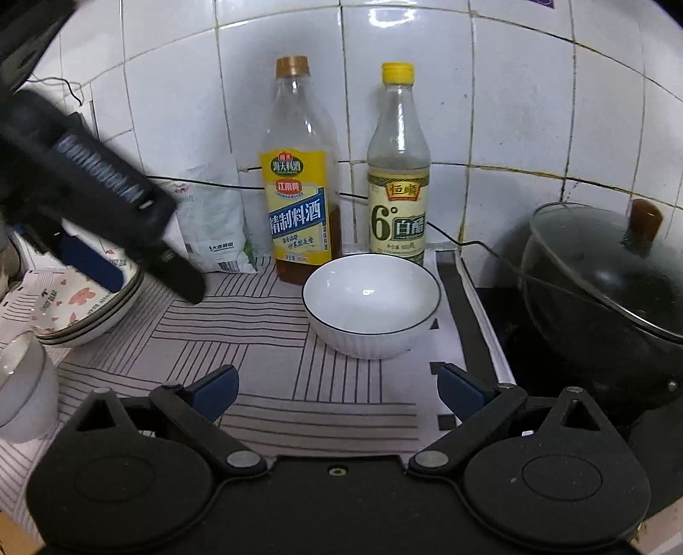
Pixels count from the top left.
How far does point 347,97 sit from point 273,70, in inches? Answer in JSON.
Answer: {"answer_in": 4}
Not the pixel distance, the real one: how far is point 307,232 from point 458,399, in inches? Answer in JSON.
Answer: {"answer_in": 10}
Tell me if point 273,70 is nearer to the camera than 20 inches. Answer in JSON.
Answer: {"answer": true}
